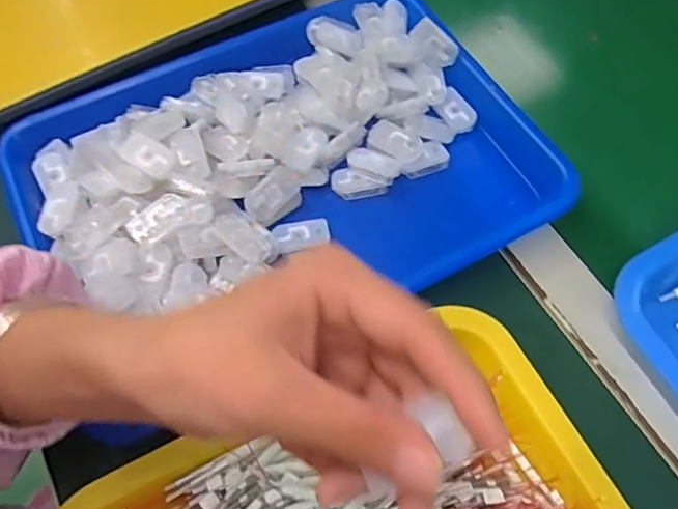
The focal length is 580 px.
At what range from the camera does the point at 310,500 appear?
29.1 centimetres

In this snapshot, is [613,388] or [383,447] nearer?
[383,447]

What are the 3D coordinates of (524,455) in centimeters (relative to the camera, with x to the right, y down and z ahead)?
(9.7, 10.5, 30.1)

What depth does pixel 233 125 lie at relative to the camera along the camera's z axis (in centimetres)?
40.3

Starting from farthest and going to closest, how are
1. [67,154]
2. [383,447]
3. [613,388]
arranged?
[67,154]
[613,388]
[383,447]

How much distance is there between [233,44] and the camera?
1.440 feet

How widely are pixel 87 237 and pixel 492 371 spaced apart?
24.4cm

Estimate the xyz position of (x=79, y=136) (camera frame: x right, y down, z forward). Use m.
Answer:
(-0.184, -0.085, 0.423)

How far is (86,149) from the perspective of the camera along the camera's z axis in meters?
0.41

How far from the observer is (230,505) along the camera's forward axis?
0.29 meters

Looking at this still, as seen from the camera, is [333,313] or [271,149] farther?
[271,149]

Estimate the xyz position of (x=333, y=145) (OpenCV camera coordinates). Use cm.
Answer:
(-0.4, -7.4, 39.5)

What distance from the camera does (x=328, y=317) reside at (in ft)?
0.60

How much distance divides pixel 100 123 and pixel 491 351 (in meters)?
0.31

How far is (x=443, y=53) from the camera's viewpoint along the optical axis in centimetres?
42.3

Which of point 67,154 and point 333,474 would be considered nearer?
point 333,474

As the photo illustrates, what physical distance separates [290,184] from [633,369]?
239mm

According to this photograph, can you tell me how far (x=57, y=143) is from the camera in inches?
16.44

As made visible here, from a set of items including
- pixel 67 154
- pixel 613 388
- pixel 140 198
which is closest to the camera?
pixel 613 388

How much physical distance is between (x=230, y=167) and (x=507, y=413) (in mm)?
226

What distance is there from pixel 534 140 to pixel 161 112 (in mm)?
258

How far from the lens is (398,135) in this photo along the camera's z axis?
1.312 feet

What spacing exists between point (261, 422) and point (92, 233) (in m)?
0.23
